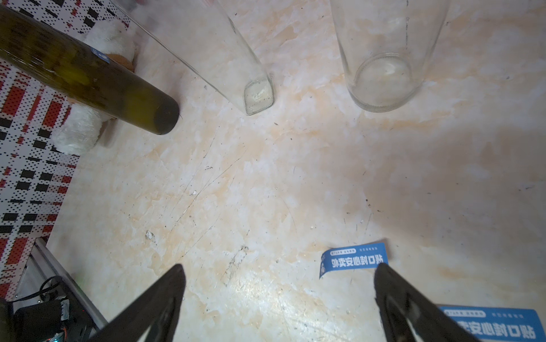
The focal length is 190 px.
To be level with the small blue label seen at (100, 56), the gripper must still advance 9.8 in.
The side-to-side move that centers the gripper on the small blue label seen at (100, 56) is 10.0 in left.
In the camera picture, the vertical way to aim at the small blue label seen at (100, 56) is up.
